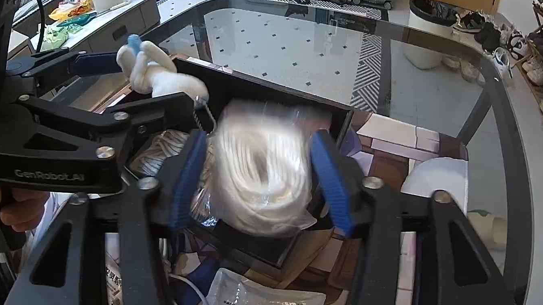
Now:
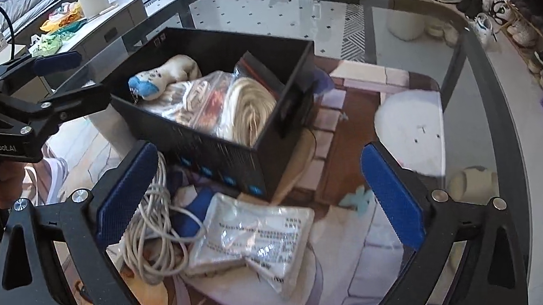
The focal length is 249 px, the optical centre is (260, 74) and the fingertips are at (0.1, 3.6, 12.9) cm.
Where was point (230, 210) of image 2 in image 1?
[236, 287]
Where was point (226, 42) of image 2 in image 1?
[255, 89]
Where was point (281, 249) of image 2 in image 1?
out of view
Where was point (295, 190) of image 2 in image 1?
[309, 271]
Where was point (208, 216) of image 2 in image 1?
[211, 291]
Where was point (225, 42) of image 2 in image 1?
[254, 89]
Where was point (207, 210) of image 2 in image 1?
[211, 284]
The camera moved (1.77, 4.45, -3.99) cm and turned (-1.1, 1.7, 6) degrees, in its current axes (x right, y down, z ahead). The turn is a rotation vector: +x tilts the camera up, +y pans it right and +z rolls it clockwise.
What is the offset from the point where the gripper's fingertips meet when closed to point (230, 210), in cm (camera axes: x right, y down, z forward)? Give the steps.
In image 1: (236, 287)
Lens distortion: too large to triangulate
Estimated depth ≈ 16.6 cm
Right of the camera ≈ -2.2 cm
Down from the camera ≈ 10.2 cm
Offset = (right, down, depth) - fingertips = (-2.2, 10.2, 16.6) - (0.1, 3.6, 12.9) = (-2.3, 6.6, 3.7) cm
Would the fingertips close on that exact spot? no
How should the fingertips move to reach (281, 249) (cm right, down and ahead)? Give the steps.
In image 1: out of view, so can't triangulate
Estimated depth ≈ 13.6 cm
Right of the camera ≈ 1.4 cm
Down from the camera ≈ 11.7 cm
Offset = (right, down, depth) - fingertips = (1.4, 11.7, 13.6) - (0.1, 3.6, 12.9) = (1.3, 8.1, 0.7) cm
Would the fingertips close on that exact spot? no
